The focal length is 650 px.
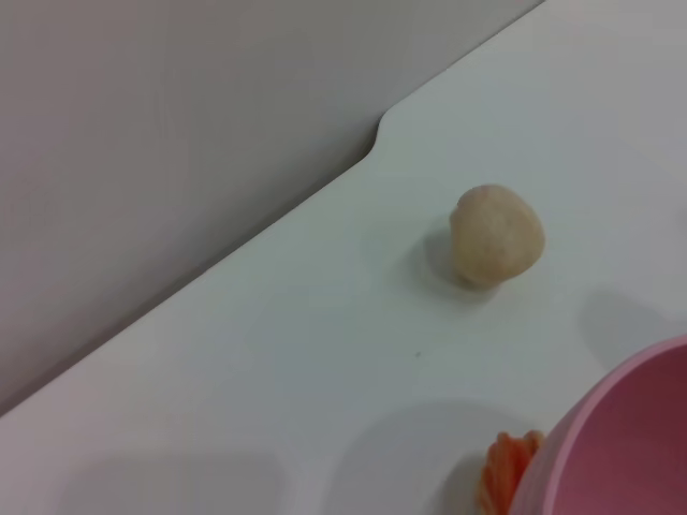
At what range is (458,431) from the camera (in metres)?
0.355

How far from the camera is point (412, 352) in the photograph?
0.385 m

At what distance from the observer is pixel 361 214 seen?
0.451 meters

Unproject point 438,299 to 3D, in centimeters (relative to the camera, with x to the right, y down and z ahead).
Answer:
(6.4, 2.5, 40.8)

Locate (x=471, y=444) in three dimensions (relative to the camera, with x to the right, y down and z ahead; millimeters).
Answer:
(72, 99, 351)

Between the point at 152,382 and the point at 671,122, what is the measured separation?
43.9 cm

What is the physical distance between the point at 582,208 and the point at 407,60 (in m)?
0.171

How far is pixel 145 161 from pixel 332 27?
0.147 m

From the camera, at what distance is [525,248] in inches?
15.17

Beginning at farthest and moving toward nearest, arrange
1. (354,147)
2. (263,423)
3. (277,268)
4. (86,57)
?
1. (354,147)
2. (277,268)
3. (263,423)
4. (86,57)

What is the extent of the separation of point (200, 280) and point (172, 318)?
3.1 cm

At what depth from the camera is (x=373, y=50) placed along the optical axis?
46.0cm

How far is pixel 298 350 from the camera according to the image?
0.382 metres

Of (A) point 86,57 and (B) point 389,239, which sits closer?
(A) point 86,57

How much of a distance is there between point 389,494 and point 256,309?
0.134m

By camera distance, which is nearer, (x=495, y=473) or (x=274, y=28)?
(x=495, y=473)

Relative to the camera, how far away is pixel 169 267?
423 mm

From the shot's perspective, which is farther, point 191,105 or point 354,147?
point 354,147

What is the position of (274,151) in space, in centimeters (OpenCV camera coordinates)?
(-4.1, -7.3, 43.8)

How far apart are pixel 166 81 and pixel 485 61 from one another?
1.067ft

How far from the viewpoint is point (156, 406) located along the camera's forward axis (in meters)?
0.357

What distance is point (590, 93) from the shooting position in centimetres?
54.4

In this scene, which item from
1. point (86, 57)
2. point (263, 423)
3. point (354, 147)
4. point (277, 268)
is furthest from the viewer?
point (354, 147)
